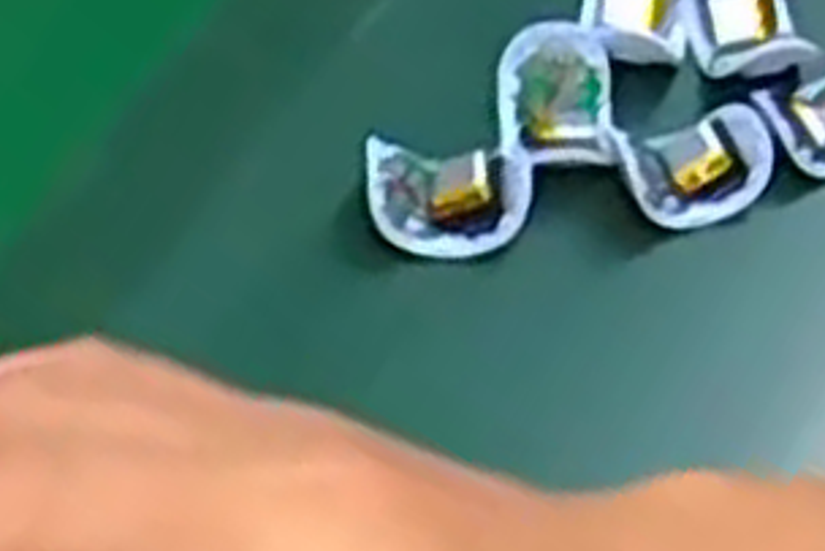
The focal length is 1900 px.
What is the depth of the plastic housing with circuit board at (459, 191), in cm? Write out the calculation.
Opposite edges: (364, 198), (533, 198)
Real span ~ 4.4 cm
Span in pixels = 533 - 364 = 169 px
Distance from the camera = focal length * real span / span in pixels = 1900 * 4.4 / 169 = 49.5 cm
